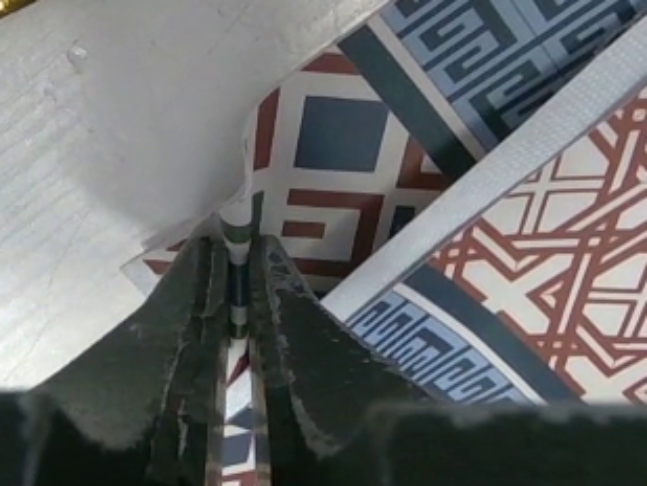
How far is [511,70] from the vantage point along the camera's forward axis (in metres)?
0.13

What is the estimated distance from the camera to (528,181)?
0.15m

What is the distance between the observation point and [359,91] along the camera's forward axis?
5.24 inches

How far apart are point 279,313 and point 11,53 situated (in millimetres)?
59

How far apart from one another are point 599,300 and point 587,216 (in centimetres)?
2.1

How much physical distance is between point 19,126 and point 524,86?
0.08 meters

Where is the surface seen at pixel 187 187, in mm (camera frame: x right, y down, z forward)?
(-23, -10, 140)

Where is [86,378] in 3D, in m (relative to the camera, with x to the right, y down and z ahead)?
(-0.024, 0.014, 0.082)

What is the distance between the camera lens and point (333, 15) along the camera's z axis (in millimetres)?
125

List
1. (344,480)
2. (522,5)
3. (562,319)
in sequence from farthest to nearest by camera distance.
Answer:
(562,319) → (522,5) → (344,480)

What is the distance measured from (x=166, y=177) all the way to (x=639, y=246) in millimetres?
88

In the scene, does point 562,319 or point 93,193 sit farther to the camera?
point 562,319

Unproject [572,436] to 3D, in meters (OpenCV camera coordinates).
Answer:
(0.010, 0.008, 0.034)

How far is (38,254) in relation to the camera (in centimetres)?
14.4

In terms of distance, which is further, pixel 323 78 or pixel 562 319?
pixel 562 319

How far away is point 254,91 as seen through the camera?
0.428 ft

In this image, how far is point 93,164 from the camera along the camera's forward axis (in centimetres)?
13.5

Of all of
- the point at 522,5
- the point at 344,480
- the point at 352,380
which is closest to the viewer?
the point at 344,480

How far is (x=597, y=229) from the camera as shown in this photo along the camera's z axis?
155mm

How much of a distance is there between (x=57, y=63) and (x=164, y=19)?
1.8 cm

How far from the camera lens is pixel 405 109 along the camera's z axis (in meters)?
0.14

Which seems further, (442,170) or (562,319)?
(562,319)

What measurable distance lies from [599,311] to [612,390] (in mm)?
22
